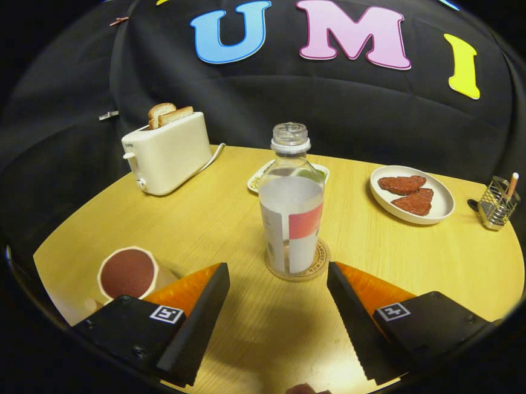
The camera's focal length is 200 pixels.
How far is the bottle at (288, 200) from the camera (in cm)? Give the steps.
Real size ≈ 5.2 cm
Opposite edges: (259, 199), (323, 203)
Apparent size = sqrt((323 - 259)^2 + (203 - 199)^2) = 64 px
Distance = focal length * real size / apparent size = 200 * 5.2 / 64 = 16.2 cm
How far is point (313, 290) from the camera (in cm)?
20.6
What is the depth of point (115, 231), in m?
0.309
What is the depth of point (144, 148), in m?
0.325
